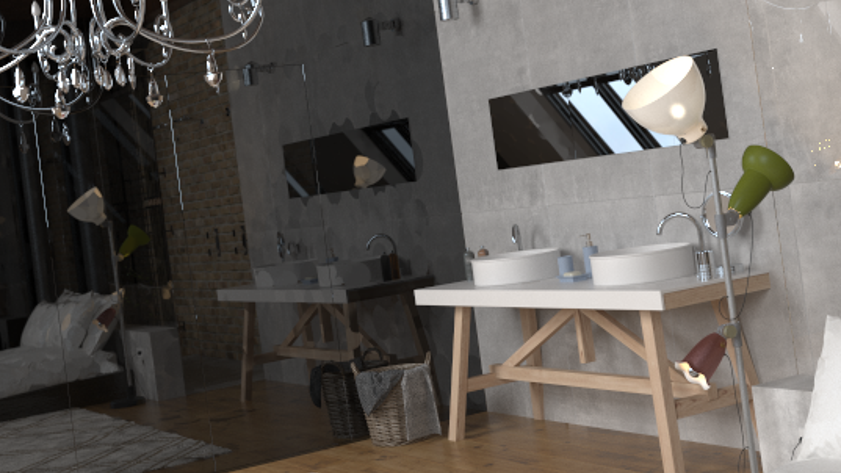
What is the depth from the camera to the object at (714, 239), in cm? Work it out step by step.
Edges: (738, 215), (711, 275)
Actual size across the view: about 27.0 cm
Apparent size = sqrt((738 - 711)^2 + (275 - 215)^2) = 66 px
Focal length: about 1390 px
Distance = focal length * actual size / apparent size = 1390 * 27.0 / 66 = 568.6 cm
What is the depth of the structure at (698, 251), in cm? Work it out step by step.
Edges: (659, 221), (711, 274)
Actual size across the view: about 31.4 cm
Apparent size = sqrt((711 - 659)^2 + (274 - 221)^2) = 74 px
Distance = focal length * actual size / apparent size = 1390 * 31.4 / 74 = 589.8 cm
